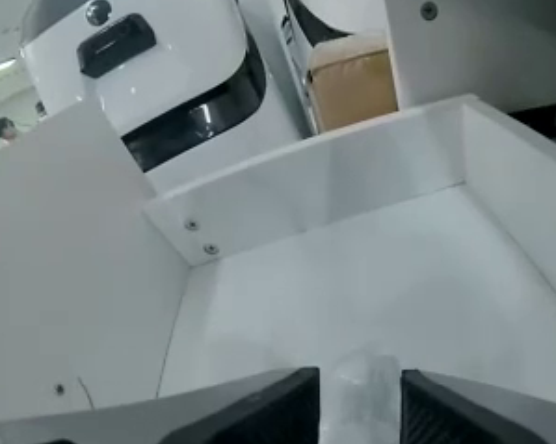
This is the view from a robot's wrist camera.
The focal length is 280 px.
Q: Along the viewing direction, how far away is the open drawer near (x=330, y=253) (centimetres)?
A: It's about 23.1cm away.
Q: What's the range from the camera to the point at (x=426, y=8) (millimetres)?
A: Roughly 162mm from the viewpoint.
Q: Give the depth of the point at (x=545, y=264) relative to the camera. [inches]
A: I'd estimate 4.7in.
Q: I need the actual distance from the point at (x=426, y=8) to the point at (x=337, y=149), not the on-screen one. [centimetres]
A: I get 13.2cm.
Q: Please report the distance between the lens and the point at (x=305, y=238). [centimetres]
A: 25.8cm.
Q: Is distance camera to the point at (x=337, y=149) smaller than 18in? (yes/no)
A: Yes.
